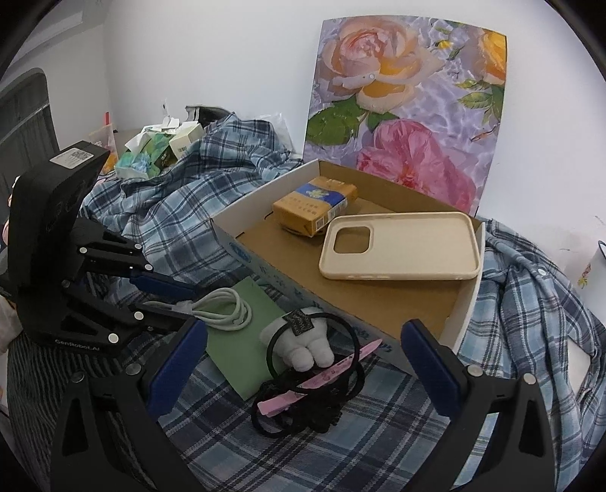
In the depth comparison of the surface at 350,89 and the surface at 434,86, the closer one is the surface at 434,86.
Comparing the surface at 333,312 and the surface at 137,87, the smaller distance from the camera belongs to the surface at 333,312.
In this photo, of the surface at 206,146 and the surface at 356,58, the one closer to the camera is the surface at 356,58.
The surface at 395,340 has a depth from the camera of 5.0 inches.
